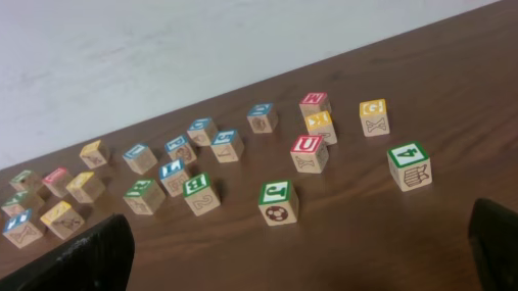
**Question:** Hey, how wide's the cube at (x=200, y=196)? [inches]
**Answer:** about 1.2 inches

